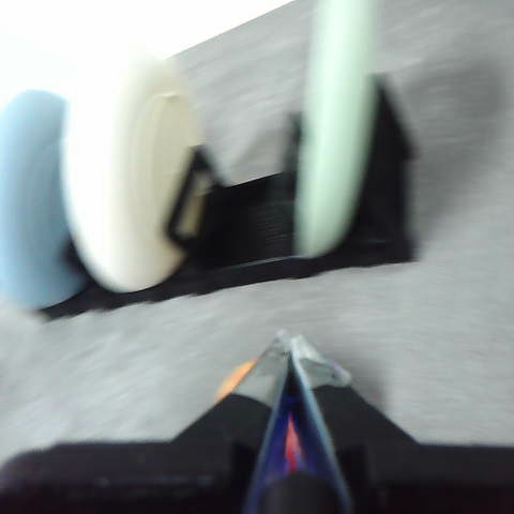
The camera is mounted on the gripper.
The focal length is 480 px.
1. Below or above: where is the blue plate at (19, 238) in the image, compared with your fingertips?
Above.
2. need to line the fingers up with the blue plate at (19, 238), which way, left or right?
Left.
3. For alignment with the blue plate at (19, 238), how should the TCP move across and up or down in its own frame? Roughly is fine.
Left by 209 millimetres, then down by 51 millimetres.
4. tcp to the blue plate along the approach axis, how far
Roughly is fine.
240 millimetres.
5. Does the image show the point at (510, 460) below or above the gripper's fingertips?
Below.
